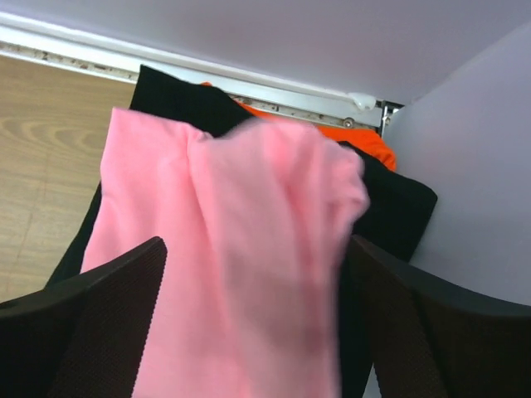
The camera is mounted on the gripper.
Would a 4cm advance of the TCP along its approach vector fall short of the pink cloth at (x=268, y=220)? Reply YES or NO.
YES.
